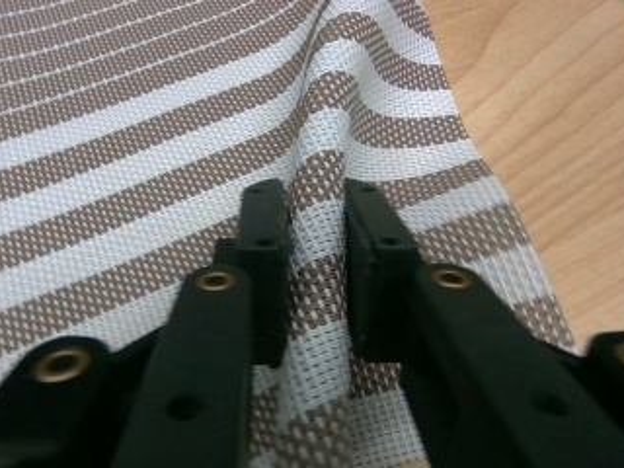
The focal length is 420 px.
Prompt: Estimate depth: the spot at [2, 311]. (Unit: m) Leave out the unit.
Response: 0.114

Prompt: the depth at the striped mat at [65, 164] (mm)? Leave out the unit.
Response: 136

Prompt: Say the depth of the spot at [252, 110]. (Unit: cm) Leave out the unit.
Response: 14.5

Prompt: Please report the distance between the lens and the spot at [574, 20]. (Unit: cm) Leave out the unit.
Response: 16.6

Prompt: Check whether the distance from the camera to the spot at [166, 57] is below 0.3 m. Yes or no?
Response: yes

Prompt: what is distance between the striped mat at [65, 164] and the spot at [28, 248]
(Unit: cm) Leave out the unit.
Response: 3.1

